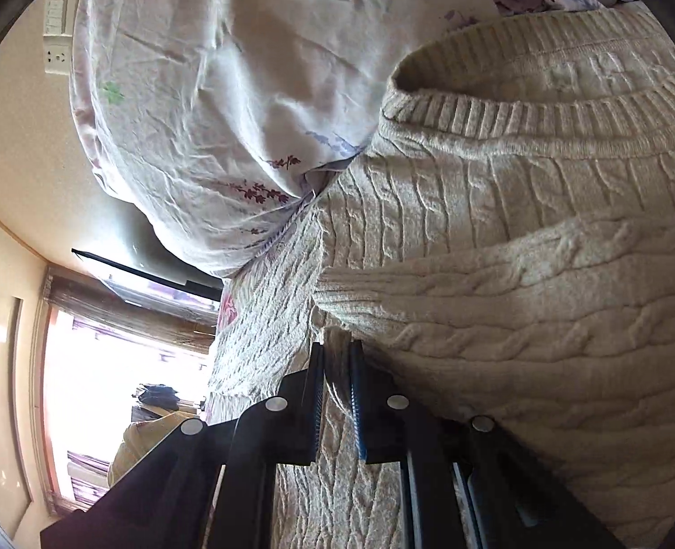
depth reading for the point at (349,185) (cm) = 16
the point at (167,319) depth estimate (cm) = 247
the point at (364,69) or the point at (182,282) in front = point at (364,69)
viewer distance to the point at (193,314) (cm) = 213
the point at (158,188) depth estimate (cm) = 20
Euclidean distance the point at (167,319) to the point at (182,282) (cm) = 216
